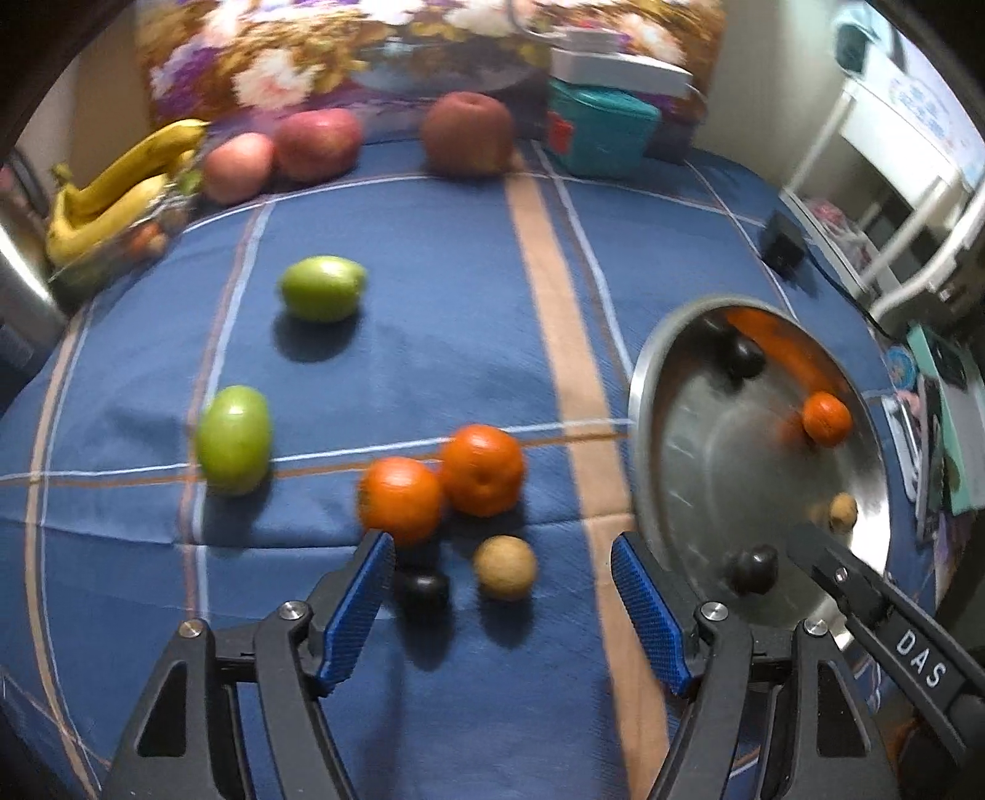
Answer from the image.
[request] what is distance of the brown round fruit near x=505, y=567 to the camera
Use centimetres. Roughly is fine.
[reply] Roughly 13cm from the viewpoint.
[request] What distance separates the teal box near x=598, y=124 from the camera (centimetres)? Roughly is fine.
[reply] Roughly 22cm from the viewpoint.
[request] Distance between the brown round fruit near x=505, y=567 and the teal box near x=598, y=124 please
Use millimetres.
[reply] About 315mm apart.
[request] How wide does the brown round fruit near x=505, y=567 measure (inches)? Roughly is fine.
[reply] My estimate is 1in.
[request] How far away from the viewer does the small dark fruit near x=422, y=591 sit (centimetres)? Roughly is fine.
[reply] The depth is 13cm.
